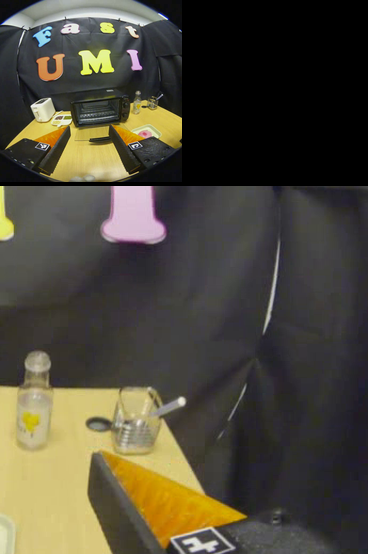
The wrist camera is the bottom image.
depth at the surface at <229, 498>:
111.2 cm.
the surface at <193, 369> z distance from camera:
100.7 cm.
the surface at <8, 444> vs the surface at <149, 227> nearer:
The surface at <8, 444>.
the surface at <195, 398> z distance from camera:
106.5 cm.
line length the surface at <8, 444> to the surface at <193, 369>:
59.8 cm.
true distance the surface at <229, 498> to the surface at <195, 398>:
41.9 cm.
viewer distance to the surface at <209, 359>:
101.5 cm.
